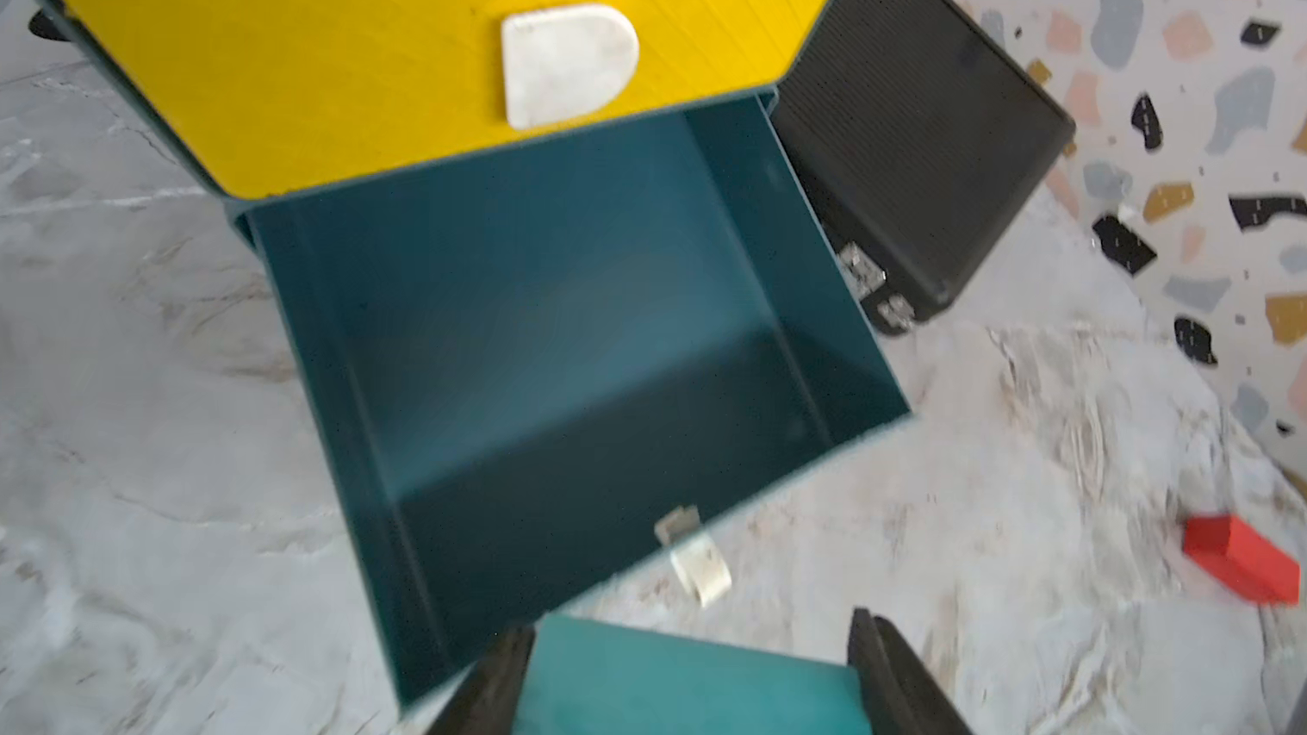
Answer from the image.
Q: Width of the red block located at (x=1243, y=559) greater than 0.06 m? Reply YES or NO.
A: NO
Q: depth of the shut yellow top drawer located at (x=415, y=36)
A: 0.132 m
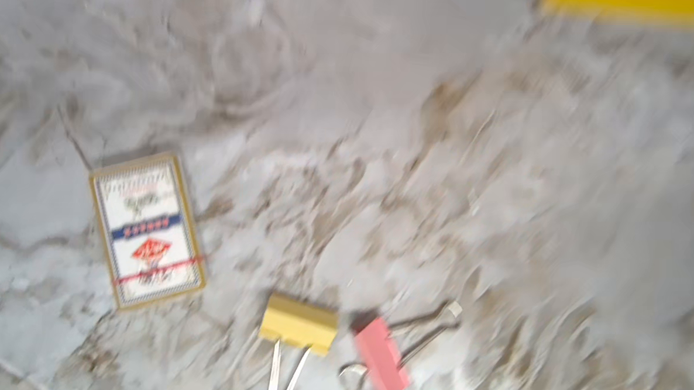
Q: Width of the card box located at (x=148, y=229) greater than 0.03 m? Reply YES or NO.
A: YES
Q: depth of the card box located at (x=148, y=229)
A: 0.265 m
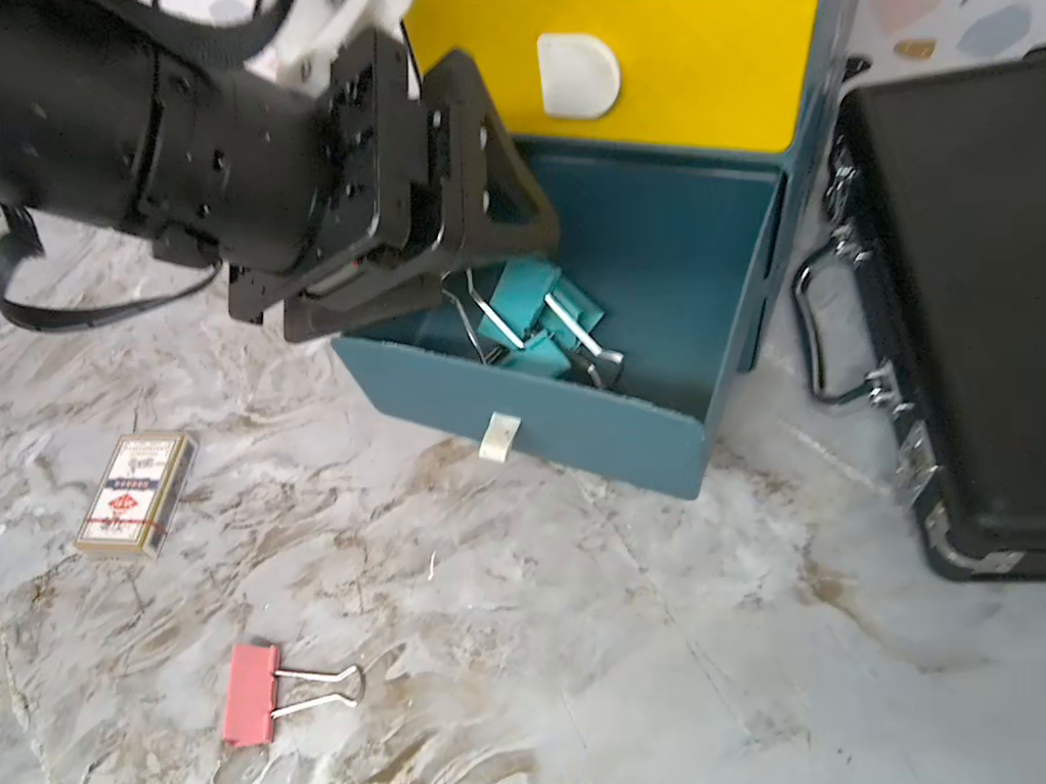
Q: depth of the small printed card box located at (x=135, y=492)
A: 0.486 m
